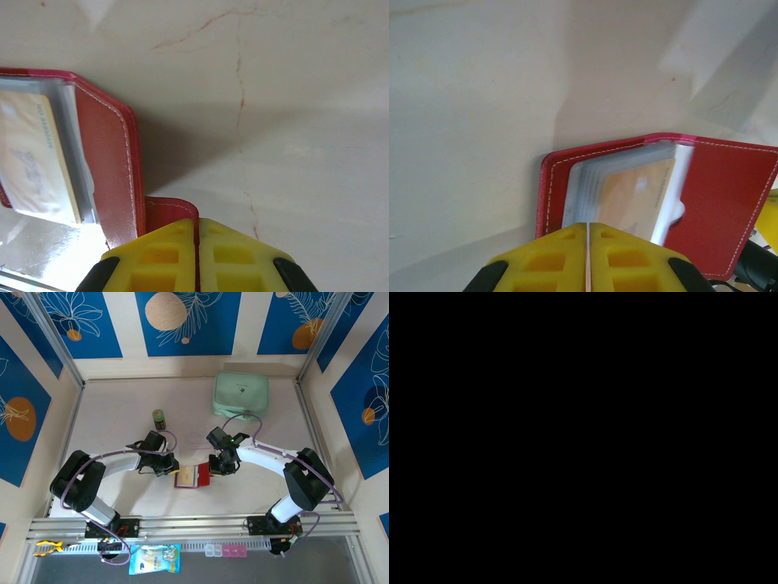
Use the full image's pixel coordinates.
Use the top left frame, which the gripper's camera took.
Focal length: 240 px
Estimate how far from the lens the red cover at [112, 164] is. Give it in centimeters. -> 11 cm
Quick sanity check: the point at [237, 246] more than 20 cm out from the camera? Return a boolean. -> false
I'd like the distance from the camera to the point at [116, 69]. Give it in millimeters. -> 111 mm
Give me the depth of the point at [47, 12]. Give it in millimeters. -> 108 mm
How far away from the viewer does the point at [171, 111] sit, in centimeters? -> 11 cm
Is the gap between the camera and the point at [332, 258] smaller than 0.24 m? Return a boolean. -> true
